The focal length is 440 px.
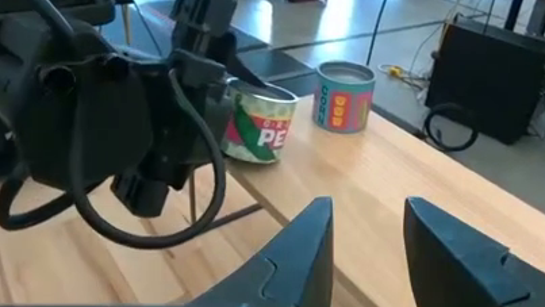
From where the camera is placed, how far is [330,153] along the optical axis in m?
0.435

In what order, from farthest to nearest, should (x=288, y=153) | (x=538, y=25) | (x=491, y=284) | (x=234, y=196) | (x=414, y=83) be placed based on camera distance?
(x=414, y=83), (x=538, y=25), (x=234, y=196), (x=288, y=153), (x=491, y=284)

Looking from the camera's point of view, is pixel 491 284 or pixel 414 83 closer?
pixel 491 284

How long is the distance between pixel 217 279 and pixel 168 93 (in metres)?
0.274

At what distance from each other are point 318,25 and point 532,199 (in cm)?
261.3

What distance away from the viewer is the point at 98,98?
8.66 inches

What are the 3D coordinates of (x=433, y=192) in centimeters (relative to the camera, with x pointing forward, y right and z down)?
(38.7, 14.7, 3.6)

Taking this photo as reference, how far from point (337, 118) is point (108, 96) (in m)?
0.280

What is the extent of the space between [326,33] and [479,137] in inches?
73.04

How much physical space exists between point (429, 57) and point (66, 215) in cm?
340.7

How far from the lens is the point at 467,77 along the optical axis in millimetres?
2412

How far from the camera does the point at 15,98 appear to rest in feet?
0.675

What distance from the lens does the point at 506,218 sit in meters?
0.360

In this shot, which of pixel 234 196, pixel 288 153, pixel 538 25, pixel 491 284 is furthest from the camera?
pixel 538 25

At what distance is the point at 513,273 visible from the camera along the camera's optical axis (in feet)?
0.208

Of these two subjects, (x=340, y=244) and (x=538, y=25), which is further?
(x=538, y=25)

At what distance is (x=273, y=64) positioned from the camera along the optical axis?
3.212 metres

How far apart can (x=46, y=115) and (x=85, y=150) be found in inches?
0.95

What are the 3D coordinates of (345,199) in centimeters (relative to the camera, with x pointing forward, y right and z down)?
(37.7, 6.4, 4.0)

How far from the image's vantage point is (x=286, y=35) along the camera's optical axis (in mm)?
3728

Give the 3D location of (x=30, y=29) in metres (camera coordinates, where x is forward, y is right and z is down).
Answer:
(0.211, -0.108, -0.056)

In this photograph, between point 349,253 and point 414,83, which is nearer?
point 349,253

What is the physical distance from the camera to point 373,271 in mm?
310
